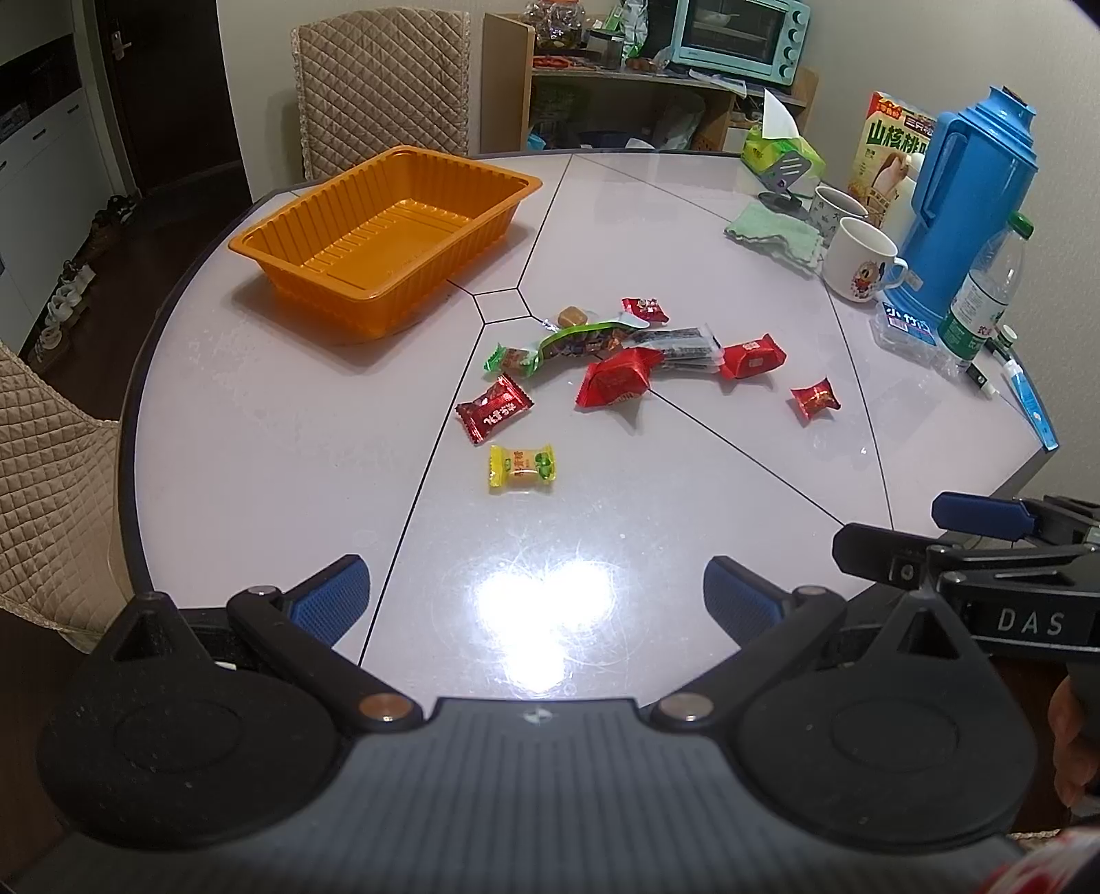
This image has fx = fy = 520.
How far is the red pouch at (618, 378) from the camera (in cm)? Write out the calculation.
True span ~ 3.5 cm
Edges: (613, 356), (624, 400)
Span in the image = sqrt((624 - 613)**2 + (400 - 356)**2) = 45 px
Distance from the camera = focal length * true span / span in the image = 520 * 3.5 / 45 = 40.4 cm
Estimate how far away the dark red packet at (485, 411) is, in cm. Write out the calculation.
True span ~ 5.3 cm
Edges: (464, 427), (520, 388)
Span in the image = sqrt((520 - 464)**2 + (427 - 388)**2) = 68 px
Distance from the camera = focal length * true span / span in the image = 520 * 5.3 / 68 = 40.5 cm
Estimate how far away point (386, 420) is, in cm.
38.7
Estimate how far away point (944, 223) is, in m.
0.448
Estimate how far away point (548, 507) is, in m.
0.352
